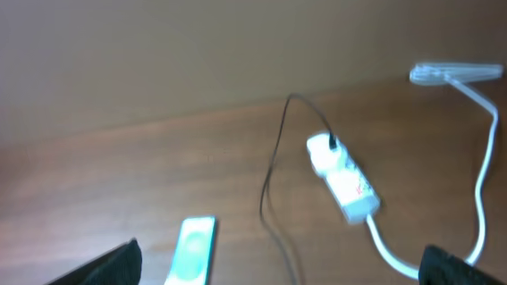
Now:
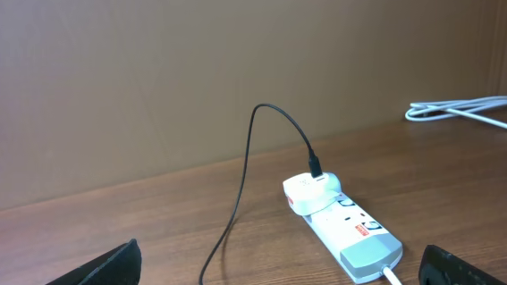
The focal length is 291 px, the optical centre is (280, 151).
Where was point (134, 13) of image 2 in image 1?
out of view
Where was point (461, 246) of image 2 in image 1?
[415, 204]
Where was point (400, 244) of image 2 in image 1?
[379, 202]
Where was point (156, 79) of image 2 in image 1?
[200, 39]
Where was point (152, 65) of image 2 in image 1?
[197, 28]
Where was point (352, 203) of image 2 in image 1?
[354, 166]
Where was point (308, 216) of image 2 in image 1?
[325, 176]
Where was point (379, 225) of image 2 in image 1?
[369, 186]
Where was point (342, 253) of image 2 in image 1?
[344, 205]
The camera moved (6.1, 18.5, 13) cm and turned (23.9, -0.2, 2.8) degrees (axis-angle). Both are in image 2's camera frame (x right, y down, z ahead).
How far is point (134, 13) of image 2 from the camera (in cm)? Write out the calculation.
Same point in image 1: out of view, so can't triangulate
Depth by eye ≈ 51.7 cm
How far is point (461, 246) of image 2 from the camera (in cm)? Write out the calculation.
Same point in image 1: (415, 204)
Lens distortion: small
With the camera's turn undone = (415, 204) rotated by (-23.9, 0.2, -2.8) degrees = (447, 340)
Parallax in y = 340 - 246 = 94 px
Pixels from centre = 340 - 151 = 189 px
Depth = (focal length * move down - pixels from centre * move ahead) / parallax = (291 * 18.5 - 189 * 13) / 94 = (5383.5 - 2457) / 94 = 2926.5 / 94 = 31.1 cm
